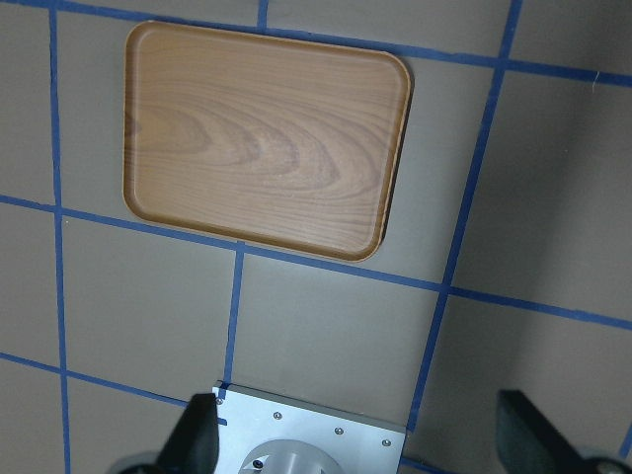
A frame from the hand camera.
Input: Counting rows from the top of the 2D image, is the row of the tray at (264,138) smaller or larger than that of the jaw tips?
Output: smaller
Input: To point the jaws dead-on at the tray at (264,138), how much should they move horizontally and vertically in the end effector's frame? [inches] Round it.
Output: 3 in left, then 5 in up
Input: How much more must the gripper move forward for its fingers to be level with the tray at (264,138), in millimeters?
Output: 352 mm
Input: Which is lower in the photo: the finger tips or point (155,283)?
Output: the finger tips
